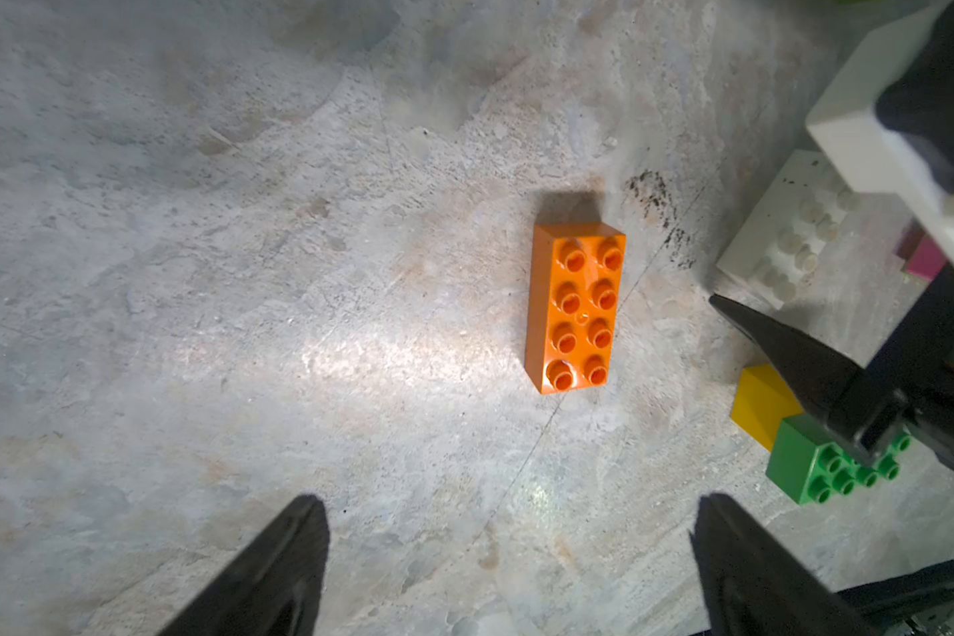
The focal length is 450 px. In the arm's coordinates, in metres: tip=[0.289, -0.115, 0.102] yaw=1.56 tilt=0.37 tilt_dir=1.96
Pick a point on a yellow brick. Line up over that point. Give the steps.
Yellow brick: at (765, 402)
Spot straight below the gripper: (432, 316)
Offset right in the picture ≈ 0.170 m
Offset up in the picture ≈ -0.069 m
Picture right, in the arm's axes = (cos(yaw), sin(yaw)) = (cos(1.56), sin(1.56)) = (0.011, 1.000)
Picture up, in the arm's axes = (-sin(yaw), cos(yaw)) = (-1.000, 0.011)
Move = offset right * picture right + offset up * picture up = 0.170 * (0.011, 1.000) + (-0.069) * (-1.000, 0.011) = (0.071, 0.169) m
New position = tip + move = (0.289, -0.115) + (0.071, 0.169) = (0.360, 0.054) m
Length of the move = sqrt(0.071^2 + 0.169^2) = 0.183 m
Lined up already (within 0.02 m)? 0.183 >= 0.02, so no
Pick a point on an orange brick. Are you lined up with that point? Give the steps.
Orange brick: at (579, 252)
Spot straight below the gripper: (432, 316)
Offset right in the picture ≈ 0.052 m
Offset up in the picture ≈ 0.026 m
Picture right, in the arm's axes = (cos(yaw), sin(yaw)) = (cos(1.56), sin(1.56)) = (0.011, 1.000)
Picture up, in the arm's axes = (-sin(yaw), cos(yaw)) = (-1.000, 0.011)
Move = offset right * picture right + offset up * picture up = 0.052 * (0.011, 1.000) + 0.026 * (-1.000, 0.011) = (-0.025, 0.052) m
New position = tip + move = (0.289, -0.115) + (-0.025, 0.052) = (0.264, -0.063) m
Length of the move = sqrt((-0.025)^2 + 0.052^2) = 0.058 m
Lined up (within 0.02 m)? 0.058 >= 0.02, so no
